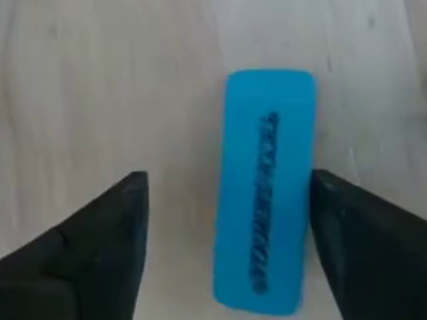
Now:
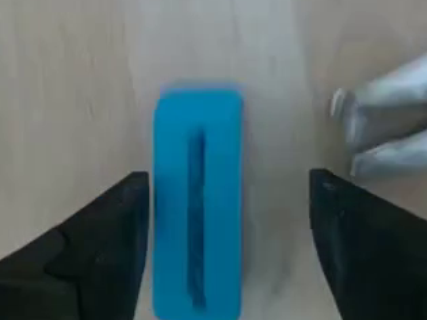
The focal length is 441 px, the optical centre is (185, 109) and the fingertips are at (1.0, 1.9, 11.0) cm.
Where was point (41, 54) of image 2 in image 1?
[121, 27]
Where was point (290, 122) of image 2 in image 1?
[392, 91]
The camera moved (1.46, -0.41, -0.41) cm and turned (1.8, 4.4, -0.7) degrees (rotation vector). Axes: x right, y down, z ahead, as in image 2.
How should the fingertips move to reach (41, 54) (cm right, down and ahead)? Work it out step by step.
Same point in image 1: (121, 27)
Lens distortion: small
Without the rotation = (121, 27) rotated by (-1.8, -4.4, 0.7) degrees = (87, 39)
Parallax in x = 87 - 41 = 46 px
Pixels from centre = 87 - 185 = -98 px
Depth = (focal length * move right - pixels from centre * move ahead) / parallax = (441 * 1.46 - (-98) * (-0.41)) / 46 = (643.86 - 40.18) / 46 = 603.68 / 46 = 13.1 cm
Right of the camera = (x - centre x) * depth / focal length = (41 - 185) * 13.1 / 441 = -4.3 cm
Down from the camera = (y - centre y) * depth / focal length = (54 - 109) * 13.1 / 441 = -1.6 cm
Offset = (right, down, depth) - fingertips = (-4.3, -1.6, 13.1) - (1.0, 1.9, 11.0) = (-5.3, -3.5, 2.1) cm
Between the fingers? no
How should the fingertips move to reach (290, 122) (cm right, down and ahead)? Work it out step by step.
Same point in image 1: (392, 91)
Lens distortion: small
Without the rotation = (392, 91) rotated by (-1.8, -4.4, 0.7) degrees = (352, 107)
Parallax in x = 352 - 290 = 62 px
Pixels from centre = 352 - 185 = 167 px
Depth = (focal length * move right - pixels from centre * move ahead) / parallax = (441 * 1.46 - 167 * (-0.41)) / 62 = (643.86 - (-68.47)) / 62 = 712.33 / 62 = 11.5 cm
Right of the camera = (x - centre x) * depth / focal length = (290 - 185) * 11.5 / 441 = 2.7 cm
Down from the camera = (y - centre y) * depth / focal length = (122 - 109) * 11.5 / 441 = 0.3 cm
Offset = (right, down, depth) - fingertips = (2.7, 0.3, 11.5) - (1.0, 1.9, 11.0) = (1.7, -1.6, 0.5) cm
Between the fingers? maybe
